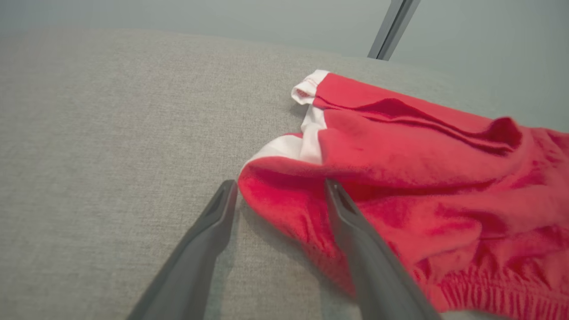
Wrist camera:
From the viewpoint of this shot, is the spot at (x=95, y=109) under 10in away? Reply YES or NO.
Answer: YES.
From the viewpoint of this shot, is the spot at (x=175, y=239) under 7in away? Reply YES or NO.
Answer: YES.
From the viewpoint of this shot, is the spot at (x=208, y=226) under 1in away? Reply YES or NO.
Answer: NO.
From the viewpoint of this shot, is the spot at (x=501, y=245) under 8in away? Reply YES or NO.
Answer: YES.
